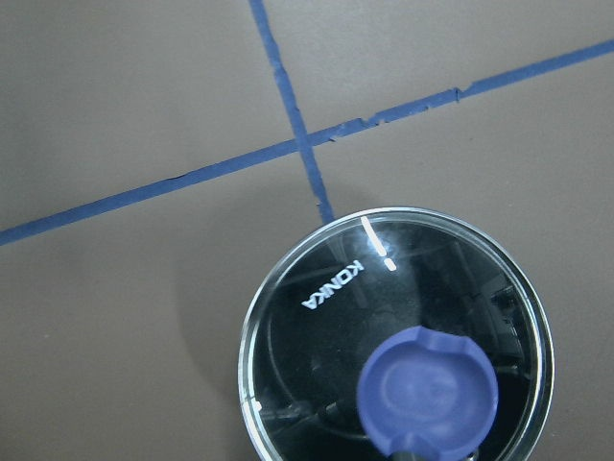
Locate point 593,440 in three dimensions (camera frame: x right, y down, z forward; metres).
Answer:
(0.222, 0.161, 0.345)

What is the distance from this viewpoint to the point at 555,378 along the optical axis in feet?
1.134

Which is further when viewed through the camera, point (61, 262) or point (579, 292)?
point (579, 292)

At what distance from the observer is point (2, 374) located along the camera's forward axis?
32.2 cm

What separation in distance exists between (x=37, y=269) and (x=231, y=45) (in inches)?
8.66

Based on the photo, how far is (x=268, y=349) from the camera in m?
0.251

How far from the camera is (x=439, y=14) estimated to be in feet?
1.148

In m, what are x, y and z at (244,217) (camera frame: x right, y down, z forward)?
(-0.048, -0.012, 0.337)

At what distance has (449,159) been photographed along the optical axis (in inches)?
13.68

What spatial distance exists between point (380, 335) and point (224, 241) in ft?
0.468

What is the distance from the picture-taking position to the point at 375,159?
34.4 cm

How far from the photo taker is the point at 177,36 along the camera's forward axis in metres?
0.337

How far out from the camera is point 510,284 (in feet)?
0.842

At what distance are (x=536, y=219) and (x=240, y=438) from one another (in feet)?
0.925

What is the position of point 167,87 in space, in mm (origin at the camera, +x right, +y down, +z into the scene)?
(-105, -109, 336)

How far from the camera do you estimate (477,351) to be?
20.0 cm

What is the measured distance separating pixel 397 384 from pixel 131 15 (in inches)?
12.57

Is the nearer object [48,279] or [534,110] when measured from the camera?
[48,279]

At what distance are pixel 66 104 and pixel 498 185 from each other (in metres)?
0.334

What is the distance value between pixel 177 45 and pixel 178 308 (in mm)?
198
